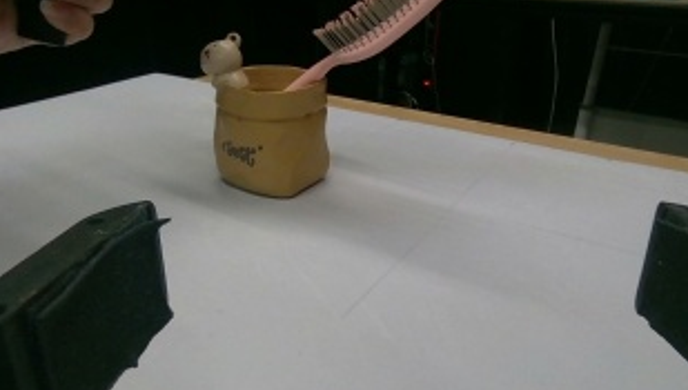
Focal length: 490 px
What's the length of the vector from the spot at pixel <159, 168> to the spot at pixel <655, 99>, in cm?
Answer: 157.0cm
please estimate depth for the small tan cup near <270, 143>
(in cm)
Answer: 32.3cm
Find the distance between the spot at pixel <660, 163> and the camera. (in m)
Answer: 0.427m
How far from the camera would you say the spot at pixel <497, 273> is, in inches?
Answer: 10.2in
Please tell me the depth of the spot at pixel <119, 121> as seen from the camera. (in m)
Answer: 0.501m
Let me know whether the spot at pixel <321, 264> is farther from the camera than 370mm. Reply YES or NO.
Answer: NO
